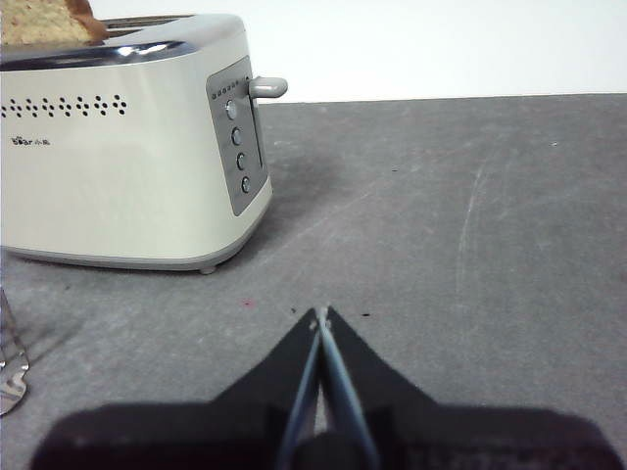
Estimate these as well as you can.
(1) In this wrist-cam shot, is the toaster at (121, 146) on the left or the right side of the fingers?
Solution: left
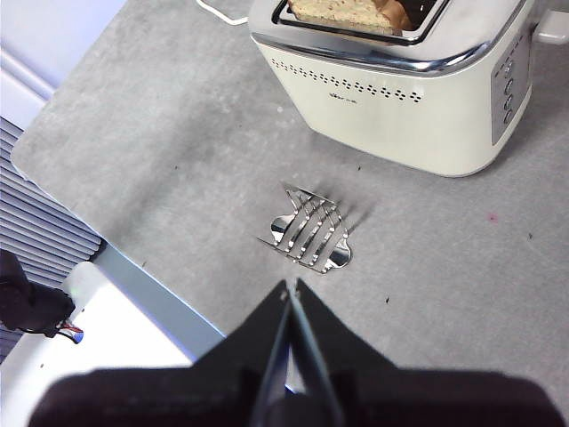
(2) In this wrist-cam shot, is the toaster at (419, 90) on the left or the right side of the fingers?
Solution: right
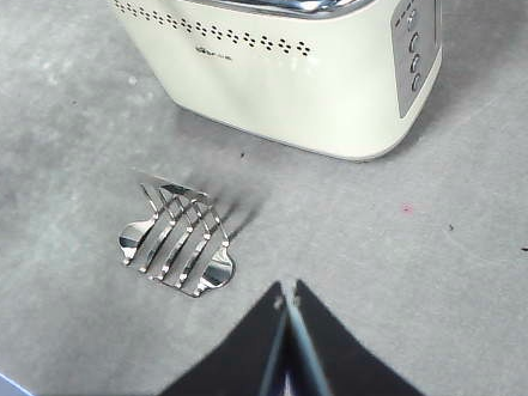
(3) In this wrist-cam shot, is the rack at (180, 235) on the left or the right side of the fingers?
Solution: left
